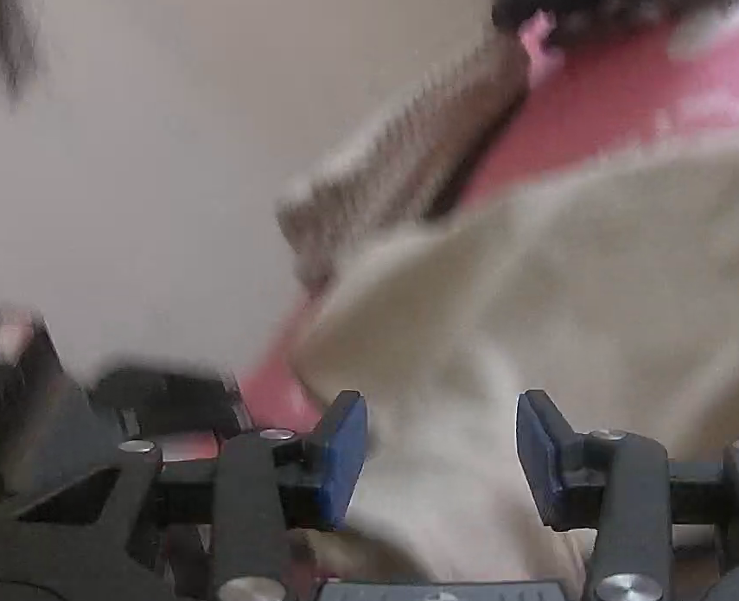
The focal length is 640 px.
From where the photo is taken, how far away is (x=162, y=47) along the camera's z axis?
1.389 meters

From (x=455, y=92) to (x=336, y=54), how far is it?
3.474ft

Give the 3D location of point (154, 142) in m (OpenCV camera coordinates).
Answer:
(-0.504, -0.355, 1.398)

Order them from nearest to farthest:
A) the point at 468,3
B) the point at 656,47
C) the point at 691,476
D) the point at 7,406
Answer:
1. the point at 691,476
2. the point at 7,406
3. the point at 656,47
4. the point at 468,3

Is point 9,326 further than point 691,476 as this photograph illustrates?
Yes

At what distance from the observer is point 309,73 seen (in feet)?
5.137

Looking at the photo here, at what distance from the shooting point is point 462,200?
2.058ft

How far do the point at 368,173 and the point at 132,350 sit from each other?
3.157ft

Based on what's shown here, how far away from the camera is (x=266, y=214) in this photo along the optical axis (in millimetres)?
1541

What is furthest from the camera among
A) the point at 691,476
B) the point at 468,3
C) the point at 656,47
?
the point at 468,3

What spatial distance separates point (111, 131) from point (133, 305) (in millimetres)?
396

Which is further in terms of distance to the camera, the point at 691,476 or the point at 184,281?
the point at 184,281

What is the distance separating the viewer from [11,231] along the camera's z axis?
4.118 ft

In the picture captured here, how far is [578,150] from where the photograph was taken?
0.504m

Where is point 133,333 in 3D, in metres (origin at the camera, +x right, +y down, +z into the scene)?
(-0.540, 0.080, 1.398)

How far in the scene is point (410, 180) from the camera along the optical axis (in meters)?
0.624

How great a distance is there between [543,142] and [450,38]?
1336 mm

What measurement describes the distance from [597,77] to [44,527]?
2.048 feet

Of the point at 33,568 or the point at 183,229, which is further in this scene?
the point at 183,229

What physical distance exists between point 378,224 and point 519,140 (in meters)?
0.165

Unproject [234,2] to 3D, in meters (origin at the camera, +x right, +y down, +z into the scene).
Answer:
(-0.353, -0.733, 1.458)

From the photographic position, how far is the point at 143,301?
1.407 meters

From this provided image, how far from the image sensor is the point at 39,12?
1241mm
